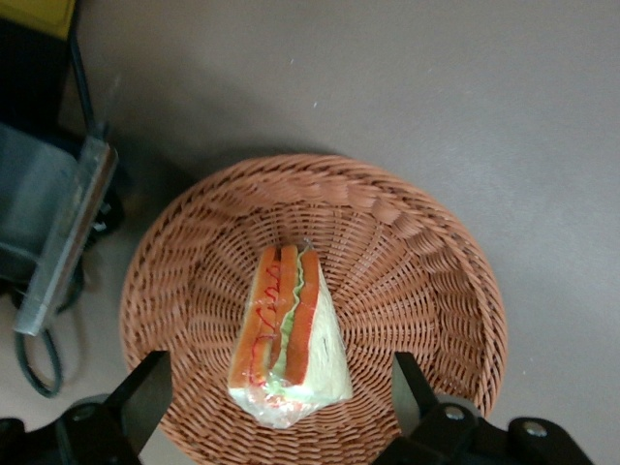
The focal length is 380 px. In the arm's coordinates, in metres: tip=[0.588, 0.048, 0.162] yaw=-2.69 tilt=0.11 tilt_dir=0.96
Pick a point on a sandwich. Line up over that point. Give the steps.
Sandwich: at (286, 339)
Spot straight below the gripper: (308, 280)
Gap right in the picture ≈ -0.010 m
Gap up in the picture ≈ -0.024 m
Picture right, in the arm's axes = (cos(yaw), sin(yaw)) = (cos(-2.69), sin(-2.69)) = (-0.900, -0.436)
Picture up, in the arm's axes = (-sin(yaw), cos(yaw)) = (0.436, -0.900)
Move = gap right × picture right + gap up × picture up = -0.010 × (-0.900, -0.436) + (-0.024) × (0.436, -0.900) = (-0.001, 0.026) m
Goal = tip + move = (0.588, 0.048) + (-0.001, 0.026) = (0.587, 0.074) m
Length of the move = √((-0.001)² + 0.026²) = 0.026 m
Lined up already (within 0.02 m)? 0.026 ≥ 0.02, so no
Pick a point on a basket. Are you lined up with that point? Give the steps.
Basket: at (417, 252)
Spot straight below the gripper: (308, 280)
Gap right in the picture ≈ 0.082 m
Gap up in the picture ≈ 0.010 m
Picture right, in the arm's axes = (cos(yaw), sin(yaw)) = (cos(-2.69), sin(-2.69)) = (-0.900, -0.436)
Picture up, in the arm's axes = (-sin(yaw), cos(yaw)) = (0.436, -0.900)
Move = gap right × picture right + gap up × picture up = 0.082 × (-0.900, -0.436) + 0.010 × (0.436, -0.900) = (-0.069, -0.045) m
Goal = tip + move = (0.588, 0.048) + (-0.069, -0.045) = (0.519, 0.003) m
Length of the move = √((-0.069)² + (-0.045)²) = 0.082 m
Lined up (within 0.02 m)? 0.082 ≥ 0.02, so no
